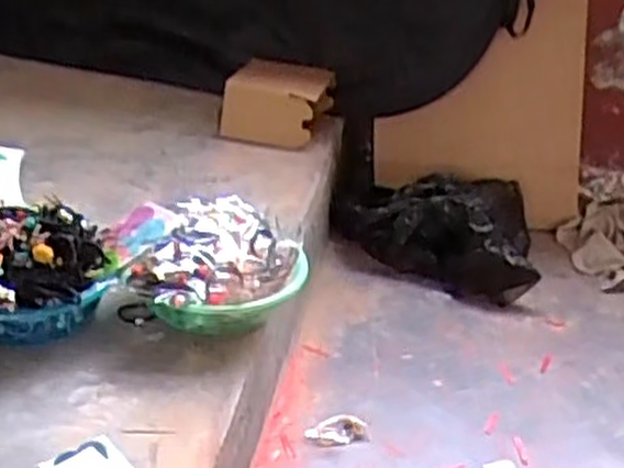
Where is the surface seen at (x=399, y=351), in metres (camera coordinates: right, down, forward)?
(0.146, 0.196, 1.430)

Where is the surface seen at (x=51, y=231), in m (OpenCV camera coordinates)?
(-0.308, -0.003, 0.993)

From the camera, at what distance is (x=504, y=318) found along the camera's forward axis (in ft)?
5.017

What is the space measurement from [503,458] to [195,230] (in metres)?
0.544

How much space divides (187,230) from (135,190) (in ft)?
1.472

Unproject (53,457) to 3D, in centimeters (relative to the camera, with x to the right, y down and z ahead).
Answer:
(-26.3, 22.7, 85.6)

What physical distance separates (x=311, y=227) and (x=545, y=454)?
0.592 metres

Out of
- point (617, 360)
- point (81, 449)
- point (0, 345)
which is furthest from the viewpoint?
point (617, 360)

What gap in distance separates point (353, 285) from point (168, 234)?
1.865ft

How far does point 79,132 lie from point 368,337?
74.8cm

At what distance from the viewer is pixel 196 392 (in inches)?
38.59

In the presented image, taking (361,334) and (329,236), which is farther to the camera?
(329,236)

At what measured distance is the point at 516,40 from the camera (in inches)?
68.39

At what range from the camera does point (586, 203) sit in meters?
1.934

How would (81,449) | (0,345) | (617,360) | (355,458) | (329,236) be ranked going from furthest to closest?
(329,236)
(617,360)
(355,458)
(0,345)
(81,449)

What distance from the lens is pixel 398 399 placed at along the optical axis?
131.4 centimetres

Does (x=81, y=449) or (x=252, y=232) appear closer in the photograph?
(x=81, y=449)

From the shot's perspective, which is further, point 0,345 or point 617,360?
point 617,360

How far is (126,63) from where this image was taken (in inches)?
82.77

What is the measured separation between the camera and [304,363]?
1379 mm

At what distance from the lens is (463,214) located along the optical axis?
1563 mm

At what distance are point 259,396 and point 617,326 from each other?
0.761 meters

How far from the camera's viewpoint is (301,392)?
131.3 cm
